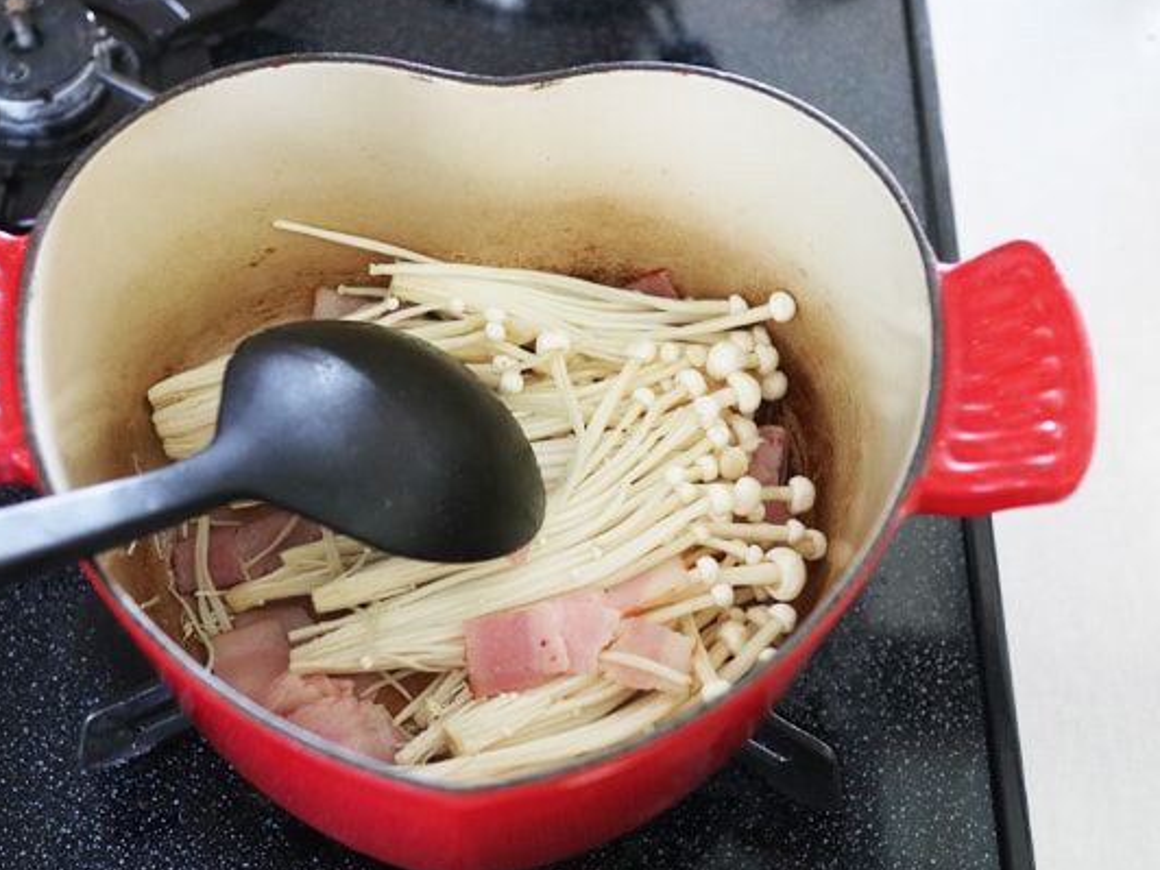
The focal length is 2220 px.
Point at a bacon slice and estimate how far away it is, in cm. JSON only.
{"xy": [301, 692], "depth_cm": 54.6}
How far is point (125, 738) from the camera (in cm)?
56.7
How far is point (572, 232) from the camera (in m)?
0.597
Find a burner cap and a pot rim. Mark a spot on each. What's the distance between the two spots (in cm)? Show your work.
Burner cap: at (29, 62), depth ≈ 64.1 cm
Pot rim: at (677, 720), depth ≈ 45.7 cm
Difference in the image plane ≈ 23.9 cm
Depth difference = 64.1 - 45.7 = 18.4 cm
Straight-line distance = √(difference in the image plane² + depth difference²) = √(23.9² + 18.4²) = 30.2 cm
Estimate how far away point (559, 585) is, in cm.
55.5
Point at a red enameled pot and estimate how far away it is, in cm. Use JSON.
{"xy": [478, 197], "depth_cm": 58.4}
